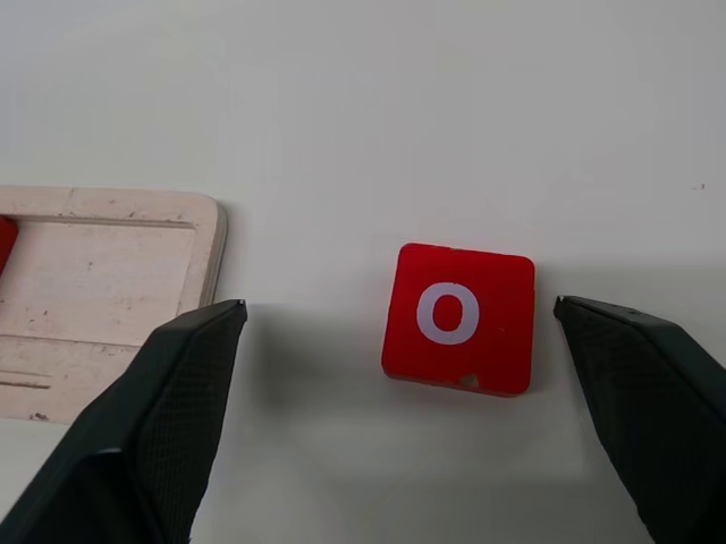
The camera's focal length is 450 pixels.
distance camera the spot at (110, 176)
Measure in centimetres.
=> 12.7 centimetres
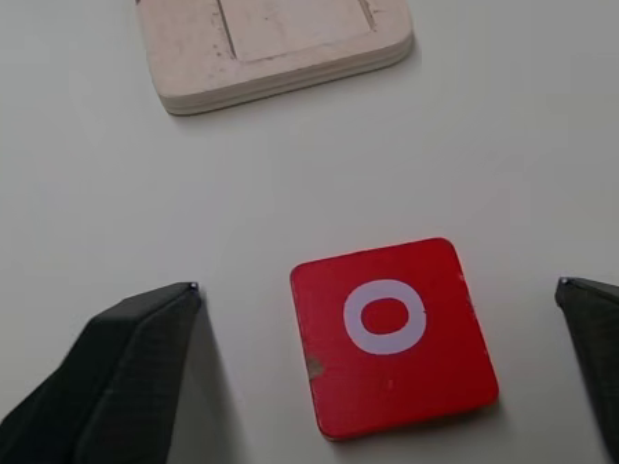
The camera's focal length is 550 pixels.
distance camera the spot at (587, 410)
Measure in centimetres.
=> 9.2 centimetres
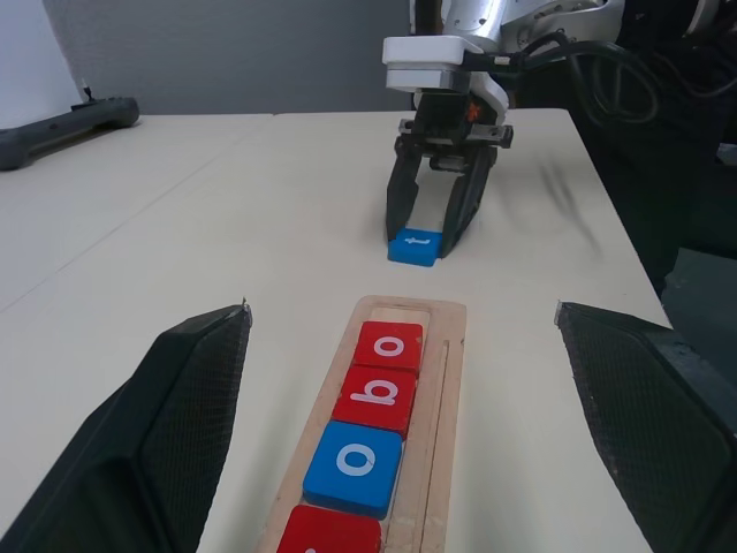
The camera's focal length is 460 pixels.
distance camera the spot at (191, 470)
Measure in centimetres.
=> 7.0 centimetres
